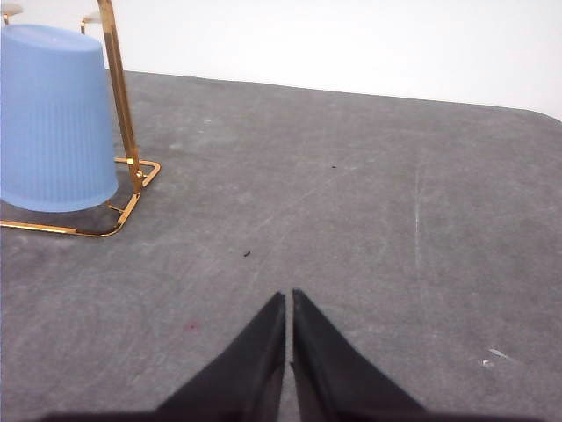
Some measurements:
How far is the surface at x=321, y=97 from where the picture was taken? 66.3 centimetres.
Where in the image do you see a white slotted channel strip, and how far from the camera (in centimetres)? This photo doesn't show any white slotted channel strip.
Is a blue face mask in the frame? No.
